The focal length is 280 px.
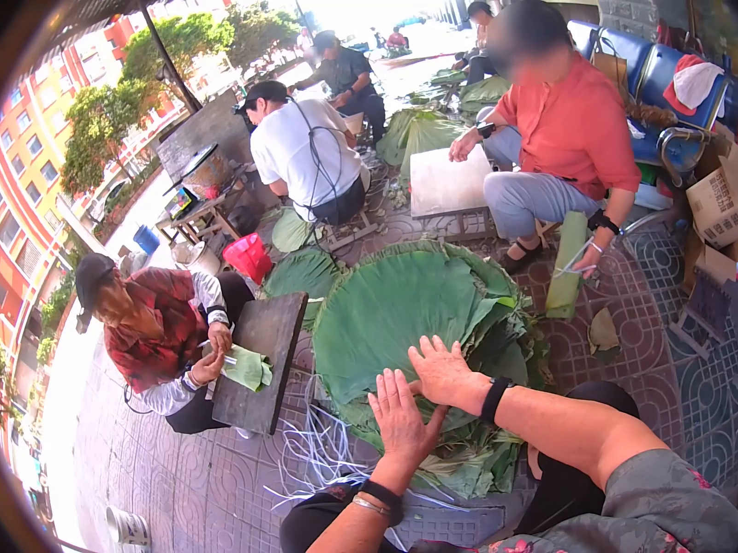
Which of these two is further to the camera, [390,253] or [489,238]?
[489,238]

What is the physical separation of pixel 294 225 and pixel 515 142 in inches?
53.71

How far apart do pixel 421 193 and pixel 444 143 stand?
2.018 ft

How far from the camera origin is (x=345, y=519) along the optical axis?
11.61 inches

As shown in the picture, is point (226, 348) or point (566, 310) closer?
point (566, 310)

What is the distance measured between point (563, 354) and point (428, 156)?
996 millimetres

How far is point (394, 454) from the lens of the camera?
14.76 inches

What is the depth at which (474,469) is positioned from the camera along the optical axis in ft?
2.109

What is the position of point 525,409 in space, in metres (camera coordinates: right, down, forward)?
(0.189, 0.166, 0.283)

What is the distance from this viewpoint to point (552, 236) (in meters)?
1.059

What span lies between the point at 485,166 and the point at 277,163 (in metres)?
0.862

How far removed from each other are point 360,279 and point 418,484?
650mm

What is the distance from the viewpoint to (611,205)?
0.597 meters

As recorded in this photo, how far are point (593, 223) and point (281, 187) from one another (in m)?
1.236

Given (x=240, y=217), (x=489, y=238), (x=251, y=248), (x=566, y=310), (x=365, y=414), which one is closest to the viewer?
(x=365, y=414)

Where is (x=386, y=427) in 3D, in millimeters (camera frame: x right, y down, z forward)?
(24, 248, 417)

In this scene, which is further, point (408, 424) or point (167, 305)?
point (167, 305)

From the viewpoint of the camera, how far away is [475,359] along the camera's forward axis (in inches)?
19.37

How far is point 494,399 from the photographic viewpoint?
1.044ft

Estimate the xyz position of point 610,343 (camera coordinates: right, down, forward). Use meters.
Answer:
(0.808, 0.229, 0.680)

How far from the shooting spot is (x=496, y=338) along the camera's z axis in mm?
526

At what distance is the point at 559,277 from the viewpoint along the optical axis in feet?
2.353

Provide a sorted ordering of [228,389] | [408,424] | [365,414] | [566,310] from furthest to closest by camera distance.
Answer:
1. [228,389]
2. [566,310]
3. [365,414]
4. [408,424]
